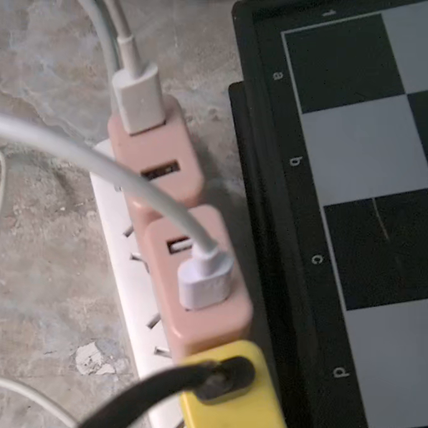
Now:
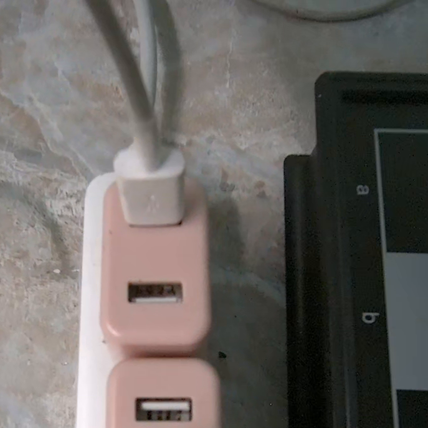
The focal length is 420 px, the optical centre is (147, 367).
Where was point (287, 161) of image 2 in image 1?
[230, 88]
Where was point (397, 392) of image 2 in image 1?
[324, 208]
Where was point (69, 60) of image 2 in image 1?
[50, 56]
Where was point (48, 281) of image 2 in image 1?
[57, 217]
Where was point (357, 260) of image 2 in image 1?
[280, 124]
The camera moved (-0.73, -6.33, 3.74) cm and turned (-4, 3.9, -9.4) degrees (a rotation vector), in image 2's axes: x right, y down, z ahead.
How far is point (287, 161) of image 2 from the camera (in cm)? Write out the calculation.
Same point in image 1: (230, 88)
Lens distortion: small, but non-square pixels can throw off triangulation
Estimated depth ≈ 17.4 cm
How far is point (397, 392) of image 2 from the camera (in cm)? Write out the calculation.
Same point in image 1: (324, 208)
Lens distortion: small, but non-square pixels can throw off triangulation
Estimated depth ≈ 12.2 cm
